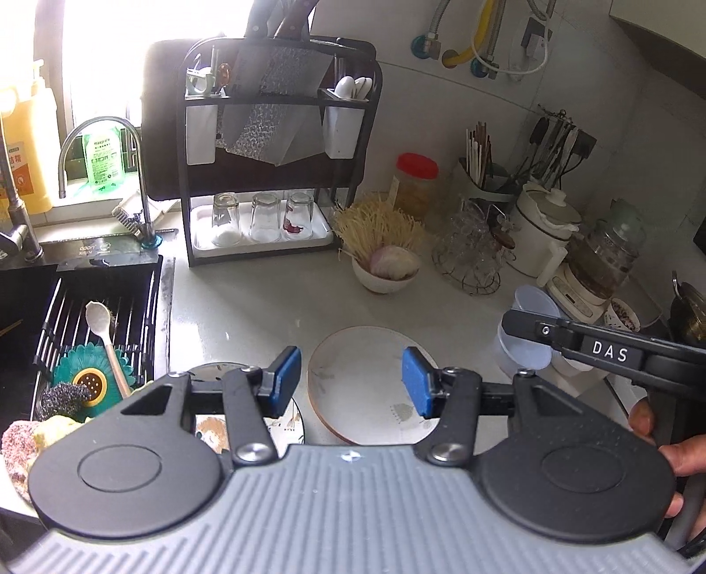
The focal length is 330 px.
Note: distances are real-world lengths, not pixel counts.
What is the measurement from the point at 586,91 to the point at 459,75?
532mm

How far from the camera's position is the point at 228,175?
526 millimetres

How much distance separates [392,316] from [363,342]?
113 millimetres

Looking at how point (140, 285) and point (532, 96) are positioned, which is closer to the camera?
point (140, 285)

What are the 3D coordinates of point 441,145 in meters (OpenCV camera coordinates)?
(0.216, -0.325, 0.745)

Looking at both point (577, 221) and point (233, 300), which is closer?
point (233, 300)

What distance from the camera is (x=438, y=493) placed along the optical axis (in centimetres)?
4.7

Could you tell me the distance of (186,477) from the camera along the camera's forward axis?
0.153 ft

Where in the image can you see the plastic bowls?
[527, 355]

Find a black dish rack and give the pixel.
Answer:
(265, 185)

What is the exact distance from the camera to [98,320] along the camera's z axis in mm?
459

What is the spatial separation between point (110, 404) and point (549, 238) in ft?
3.091

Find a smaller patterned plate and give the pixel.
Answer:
(289, 420)

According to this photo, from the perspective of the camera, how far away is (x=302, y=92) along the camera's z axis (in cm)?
41.9

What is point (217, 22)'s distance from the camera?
44.5 centimetres

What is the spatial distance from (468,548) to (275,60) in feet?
1.595

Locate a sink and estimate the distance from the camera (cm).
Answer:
(110, 278), 50.1 cm

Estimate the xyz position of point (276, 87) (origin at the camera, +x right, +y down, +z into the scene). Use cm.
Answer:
(-10.7, -26.6, 40.1)

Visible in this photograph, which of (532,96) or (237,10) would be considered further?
(532,96)

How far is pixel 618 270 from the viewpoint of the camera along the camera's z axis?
62.4 cm

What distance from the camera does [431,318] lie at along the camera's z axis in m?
0.586

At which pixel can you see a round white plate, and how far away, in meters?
(362, 380), 0.448 meters
